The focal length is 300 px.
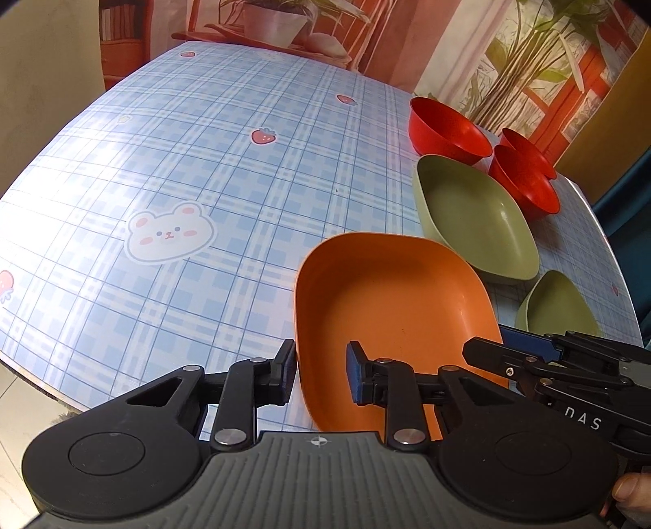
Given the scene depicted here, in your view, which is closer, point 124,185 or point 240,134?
point 124,185

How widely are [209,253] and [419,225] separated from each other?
0.578ft

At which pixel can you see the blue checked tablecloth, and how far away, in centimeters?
(195, 163), 23.3 centimeters

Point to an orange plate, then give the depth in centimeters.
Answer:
(399,309), 20.1 centimeters

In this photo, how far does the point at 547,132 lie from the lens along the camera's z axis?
1.540ft

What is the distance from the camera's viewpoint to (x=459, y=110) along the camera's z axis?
20.81 inches

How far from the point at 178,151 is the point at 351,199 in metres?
0.162

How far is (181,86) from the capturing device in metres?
0.294

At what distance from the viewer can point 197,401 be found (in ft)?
0.254

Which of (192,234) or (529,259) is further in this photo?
(529,259)

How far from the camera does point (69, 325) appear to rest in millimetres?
142

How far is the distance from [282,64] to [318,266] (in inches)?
14.31

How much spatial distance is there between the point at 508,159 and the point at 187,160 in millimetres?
373

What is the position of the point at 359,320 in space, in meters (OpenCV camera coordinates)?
(0.023, 0.030, 0.192)

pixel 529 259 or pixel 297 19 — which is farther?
pixel 297 19

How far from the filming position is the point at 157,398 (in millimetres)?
73

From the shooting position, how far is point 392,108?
378mm

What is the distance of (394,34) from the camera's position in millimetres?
430

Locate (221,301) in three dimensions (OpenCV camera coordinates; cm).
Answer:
(-6.2, 1.8, 18.1)
